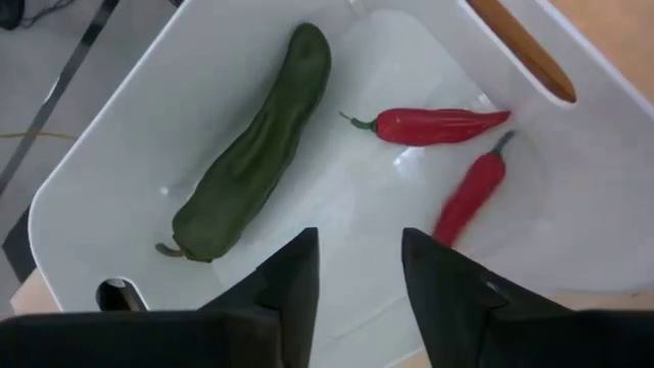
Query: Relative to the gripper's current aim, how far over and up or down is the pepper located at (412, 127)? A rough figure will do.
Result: 3 cm to the right and 3 cm up
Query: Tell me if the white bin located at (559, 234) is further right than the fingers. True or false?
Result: true
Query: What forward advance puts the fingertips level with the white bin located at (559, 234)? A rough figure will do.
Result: 3 cm
